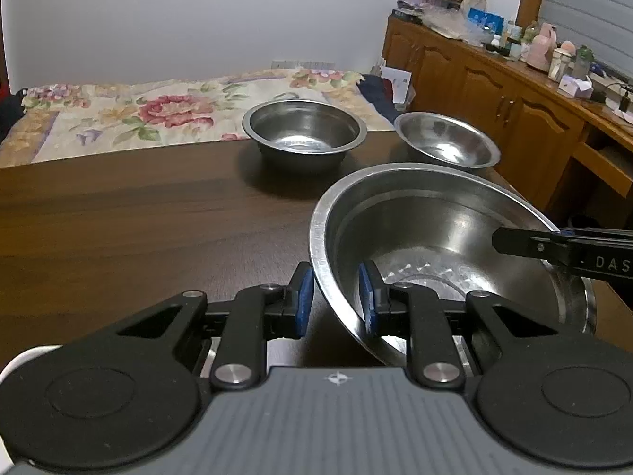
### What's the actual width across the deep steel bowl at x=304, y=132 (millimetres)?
About 118 mm.

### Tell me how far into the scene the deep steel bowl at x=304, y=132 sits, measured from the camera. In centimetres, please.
About 41.9 cm.

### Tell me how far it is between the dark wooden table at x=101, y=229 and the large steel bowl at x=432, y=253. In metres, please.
About 0.271 m.

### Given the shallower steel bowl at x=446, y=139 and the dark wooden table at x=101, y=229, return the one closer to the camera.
The dark wooden table.

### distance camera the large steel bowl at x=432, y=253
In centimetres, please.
About 23.8 cm.

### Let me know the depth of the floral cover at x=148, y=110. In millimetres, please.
About 1027 mm.

